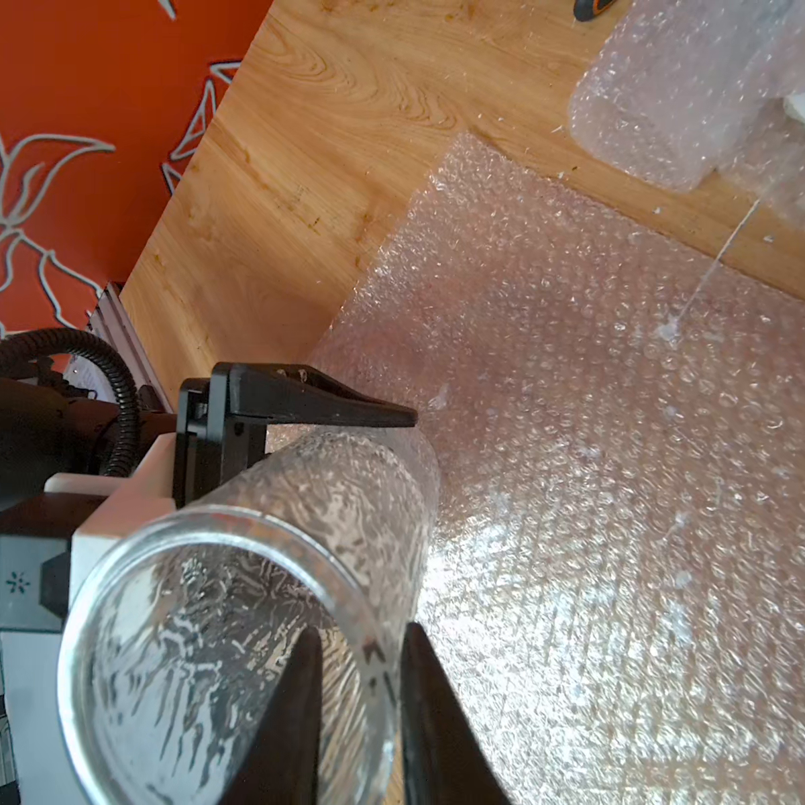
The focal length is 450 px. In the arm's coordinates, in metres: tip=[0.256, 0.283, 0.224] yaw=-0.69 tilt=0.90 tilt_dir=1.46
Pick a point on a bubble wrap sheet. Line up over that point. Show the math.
Bubble wrap sheet: at (719, 608)
Going straight down, the gripper lands at: (570, 566)
Error right in the image ≈ 0.067 m
Error up in the image ≈ -0.015 m
Image right, in the arm's axes = (cos(yaw), sin(yaw)) = (cos(-0.69), sin(-0.69)) = (0.771, -0.637)
Image up, in the arm's axes = (-sin(yaw), cos(yaw)) = (0.637, 0.771)
Move = error right · image right + error up · image up = 0.067 · (0.771, -0.637) + (-0.015) · (0.637, 0.771) = (0.042, -0.054) m
Target = tip + move = (0.256, 0.283) + (0.042, -0.054) = (0.298, 0.229) m
Length of the move = √(0.042² + (-0.054)²) = 0.068 m
Already lined up (within 0.02 m)? 0.068 ≥ 0.02, so no
